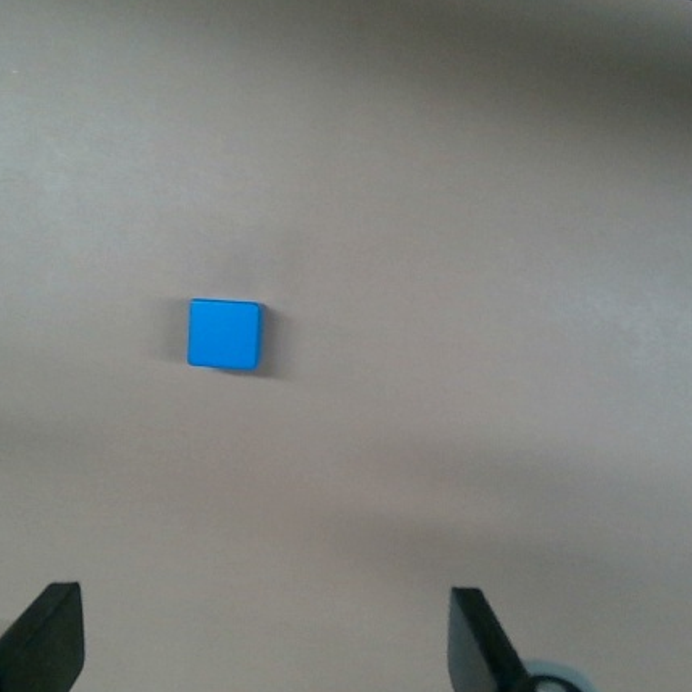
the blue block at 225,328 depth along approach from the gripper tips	29.9 centimeters
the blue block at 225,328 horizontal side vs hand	Left
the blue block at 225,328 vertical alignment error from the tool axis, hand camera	6.0 centimeters up
